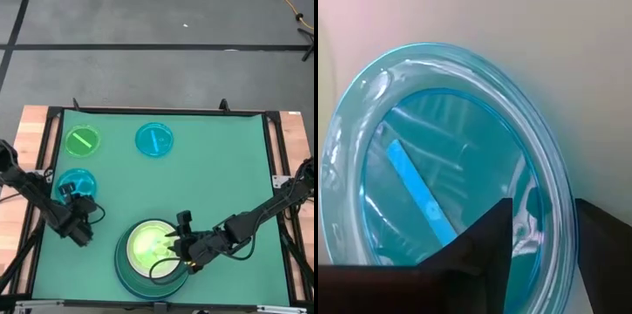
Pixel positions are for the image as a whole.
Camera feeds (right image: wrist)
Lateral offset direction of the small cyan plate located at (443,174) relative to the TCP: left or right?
left
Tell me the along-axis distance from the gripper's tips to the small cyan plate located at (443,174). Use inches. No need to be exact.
around 1 in
